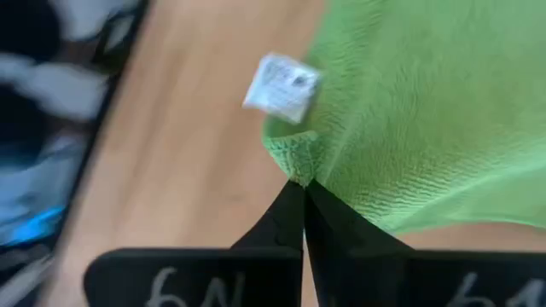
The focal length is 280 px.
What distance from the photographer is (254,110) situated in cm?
35.4

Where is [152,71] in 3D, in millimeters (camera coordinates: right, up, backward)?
(-178, 124, -405)

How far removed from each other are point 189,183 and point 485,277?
35.9 centimetres

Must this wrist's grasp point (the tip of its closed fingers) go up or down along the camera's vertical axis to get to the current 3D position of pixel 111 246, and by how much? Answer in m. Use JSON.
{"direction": "down", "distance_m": 0.112}

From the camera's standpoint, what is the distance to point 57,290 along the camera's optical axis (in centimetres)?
40.1

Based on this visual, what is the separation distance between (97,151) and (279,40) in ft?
1.029

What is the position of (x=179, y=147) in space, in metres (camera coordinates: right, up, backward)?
(-0.127, 0.009, -0.376)

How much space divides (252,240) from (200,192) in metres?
0.311

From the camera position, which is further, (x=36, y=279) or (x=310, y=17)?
(x=36, y=279)

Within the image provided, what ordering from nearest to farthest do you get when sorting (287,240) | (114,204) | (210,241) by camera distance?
(287,240)
(210,241)
(114,204)

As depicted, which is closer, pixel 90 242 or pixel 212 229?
pixel 212 229

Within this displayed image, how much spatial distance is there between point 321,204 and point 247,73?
0.308 metres

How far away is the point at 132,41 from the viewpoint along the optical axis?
42.3cm

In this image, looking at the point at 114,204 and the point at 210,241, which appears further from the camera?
the point at 114,204

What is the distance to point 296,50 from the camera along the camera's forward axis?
35.0cm

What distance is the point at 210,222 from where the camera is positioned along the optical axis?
352 mm

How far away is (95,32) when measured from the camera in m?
0.397

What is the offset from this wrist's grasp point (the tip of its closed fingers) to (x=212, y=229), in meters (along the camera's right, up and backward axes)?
(-0.086, -0.077, -0.240)

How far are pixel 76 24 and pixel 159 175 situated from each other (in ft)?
0.807

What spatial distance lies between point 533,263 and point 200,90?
38.2 centimetres

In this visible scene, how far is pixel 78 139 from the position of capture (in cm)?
42.0

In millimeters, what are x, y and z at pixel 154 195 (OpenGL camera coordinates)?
(-161, -56, -377)

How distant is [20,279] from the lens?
403mm

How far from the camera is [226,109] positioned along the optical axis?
365 mm

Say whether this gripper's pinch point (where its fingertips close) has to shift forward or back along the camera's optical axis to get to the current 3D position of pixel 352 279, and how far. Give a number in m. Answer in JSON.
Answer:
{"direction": "back", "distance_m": 0.057}

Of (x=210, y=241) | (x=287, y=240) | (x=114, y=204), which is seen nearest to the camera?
(x=287, y=240)

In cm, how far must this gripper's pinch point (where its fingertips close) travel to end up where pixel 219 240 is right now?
26.3
